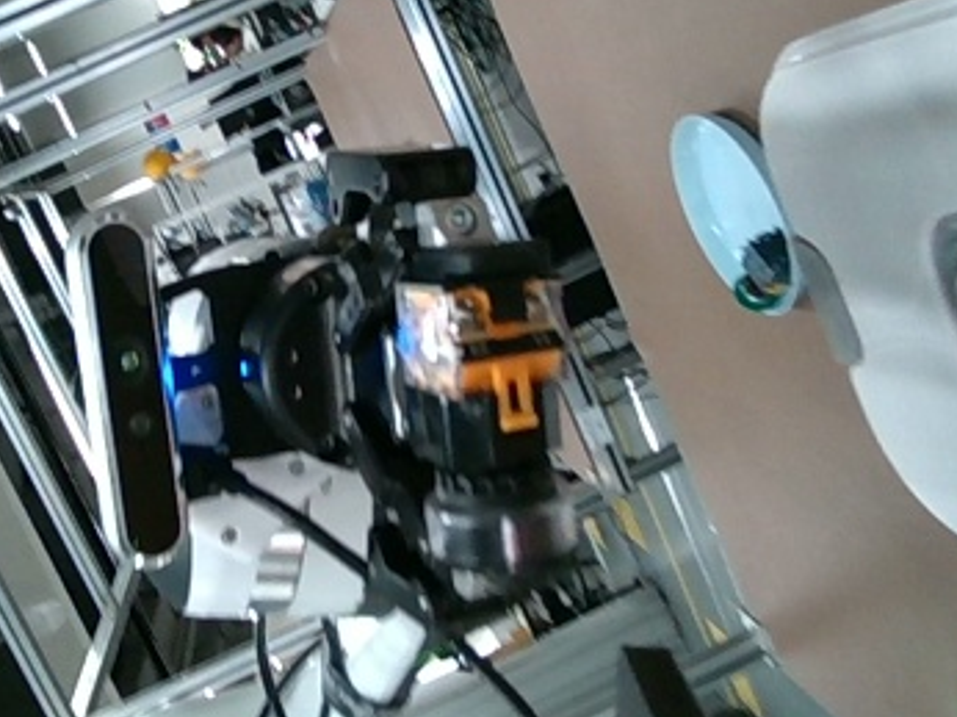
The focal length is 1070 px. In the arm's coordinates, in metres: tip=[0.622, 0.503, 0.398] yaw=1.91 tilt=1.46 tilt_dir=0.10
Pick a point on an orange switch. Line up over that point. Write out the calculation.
Orange switch: pixel (474, 386)
Where the gripper would land: right of the picture
Error right in the picture ≈ -0.029 m
Error up in the picture ≈ -0.110 m
Picture right, in the arm's axes = (cos(yaw), sin(yaw)) = (cos(1.91), sin(1.91)) = (-0.333, 0.943)
Picture up, in the arm's axes = (-sin(yaw), cos(yaw)) = (-0.943, -0.333)
Move = error right * picture right + error up * picture up = -0.029 * (-0.333, 0.943) + (-0.110) * (-0.943, -0.333) = (0.113, 0.009) m
Goal = tip + move = (0.622, 0.503) + (0.113, 0.009) = (0.735, 0.512) m
Distance to move = sqrt(0.113^2 + 0.009^2) = 0.113 m
Lined up already (within 0.02 m)? 0.113 >= 0.02, so no
